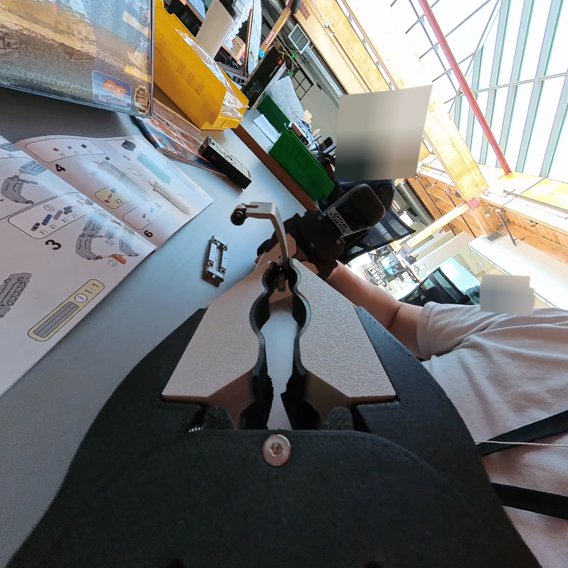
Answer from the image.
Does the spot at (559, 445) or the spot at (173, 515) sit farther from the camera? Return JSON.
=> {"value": "spot at (559, 445)"}
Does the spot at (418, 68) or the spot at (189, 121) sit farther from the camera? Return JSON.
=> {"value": "spot at (418, 68)"}
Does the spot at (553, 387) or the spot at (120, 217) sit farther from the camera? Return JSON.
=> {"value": "spot at (553, 387)"}
